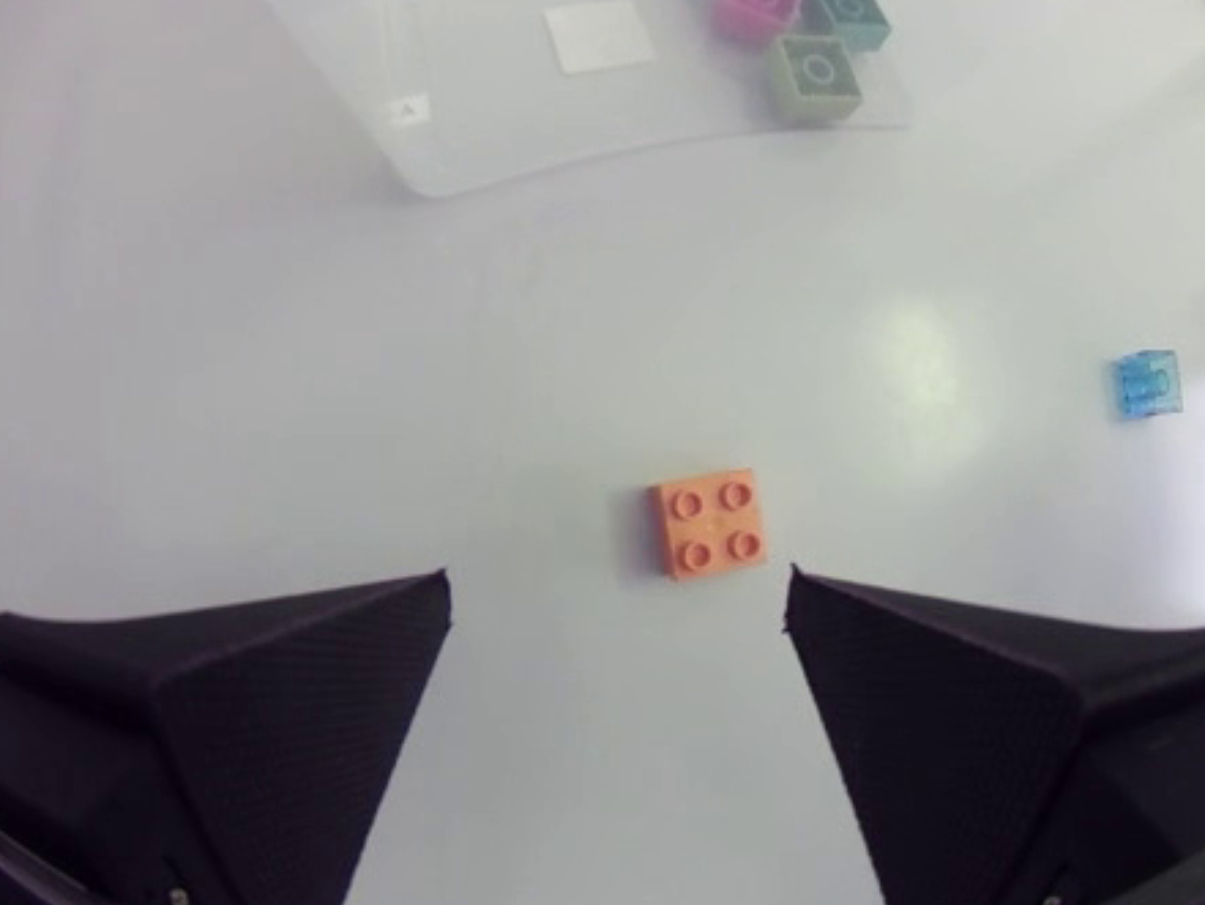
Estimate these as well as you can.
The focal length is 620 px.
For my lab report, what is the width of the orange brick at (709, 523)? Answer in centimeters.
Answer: I'd put it at 3.5 cm.
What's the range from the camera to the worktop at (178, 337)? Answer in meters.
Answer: That's 0.200 m.
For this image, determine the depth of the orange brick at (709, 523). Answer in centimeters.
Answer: The depth is 19.4 cm.
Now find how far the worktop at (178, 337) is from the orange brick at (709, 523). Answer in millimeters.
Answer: It's about 214 mm.
